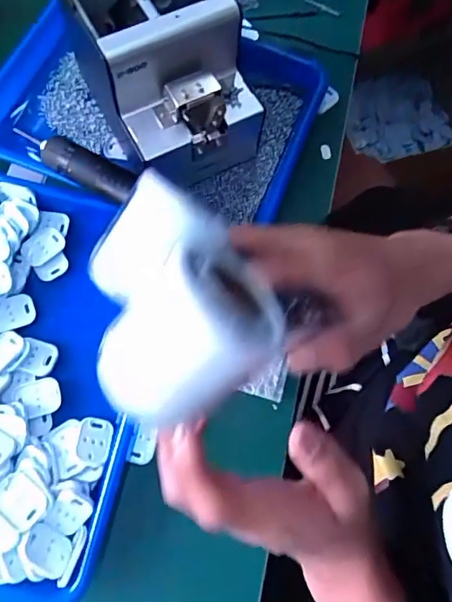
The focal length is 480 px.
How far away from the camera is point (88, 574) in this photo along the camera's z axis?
381mm

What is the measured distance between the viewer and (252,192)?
50.4 centimetres

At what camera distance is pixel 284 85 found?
53.6cm

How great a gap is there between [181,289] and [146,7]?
344 millimetres

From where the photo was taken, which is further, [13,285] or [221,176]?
[221,176]

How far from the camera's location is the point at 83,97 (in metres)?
0.522

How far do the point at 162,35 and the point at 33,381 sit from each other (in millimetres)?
315

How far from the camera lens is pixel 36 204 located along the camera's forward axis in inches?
18.23

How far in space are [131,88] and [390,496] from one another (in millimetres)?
393

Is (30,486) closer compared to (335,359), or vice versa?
(335,359)

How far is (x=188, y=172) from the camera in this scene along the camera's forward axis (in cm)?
46.9

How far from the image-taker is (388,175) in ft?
2.897

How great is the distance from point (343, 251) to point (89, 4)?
32.4 cm

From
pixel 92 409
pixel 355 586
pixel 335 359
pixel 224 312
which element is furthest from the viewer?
pixel 92 409

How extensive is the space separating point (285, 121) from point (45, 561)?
47.2 cm

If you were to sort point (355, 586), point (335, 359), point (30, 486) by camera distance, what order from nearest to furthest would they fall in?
1. point (335, 359)
2. point (355, 586)
3. point (30, 486)

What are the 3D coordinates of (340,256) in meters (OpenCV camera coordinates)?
(0.068, -0.027, 0.288)

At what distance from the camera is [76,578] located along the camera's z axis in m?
0.375

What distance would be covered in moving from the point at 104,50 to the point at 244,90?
0.447 ft

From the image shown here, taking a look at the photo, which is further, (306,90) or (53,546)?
(306,90)

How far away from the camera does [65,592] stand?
0.370 meters

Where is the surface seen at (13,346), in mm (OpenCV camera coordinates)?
(-188, 39, 426)

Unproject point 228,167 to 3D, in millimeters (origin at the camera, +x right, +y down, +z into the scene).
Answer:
(3, -142, 502)
